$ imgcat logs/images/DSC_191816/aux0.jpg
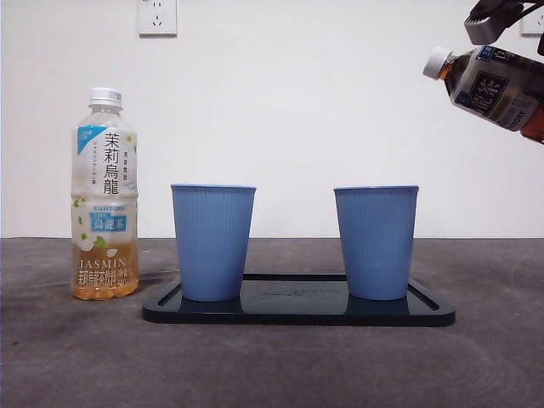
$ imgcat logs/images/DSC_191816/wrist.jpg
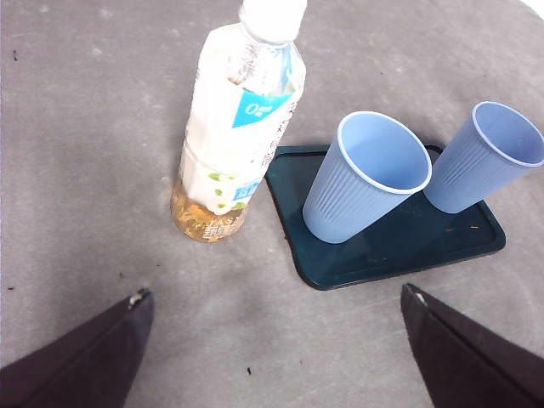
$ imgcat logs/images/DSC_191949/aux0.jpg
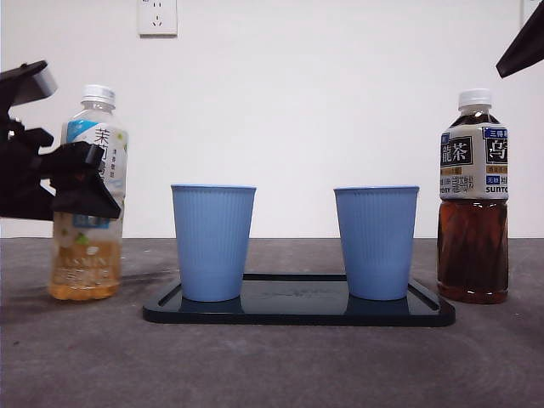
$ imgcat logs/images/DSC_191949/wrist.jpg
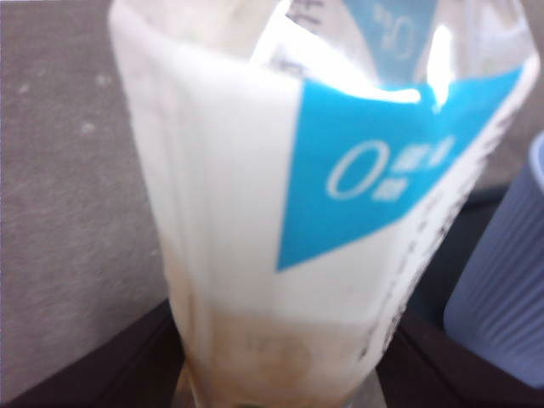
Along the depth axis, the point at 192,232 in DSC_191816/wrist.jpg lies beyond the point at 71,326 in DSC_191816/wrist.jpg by 2 inches.
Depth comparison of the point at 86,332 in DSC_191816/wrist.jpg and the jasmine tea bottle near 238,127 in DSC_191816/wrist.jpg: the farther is the jasmine tea bottle near 238,127 in DSC_191816/wrist.jpg.
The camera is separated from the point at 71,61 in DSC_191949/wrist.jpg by 15 inches.
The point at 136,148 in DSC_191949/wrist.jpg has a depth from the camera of 12 inches.
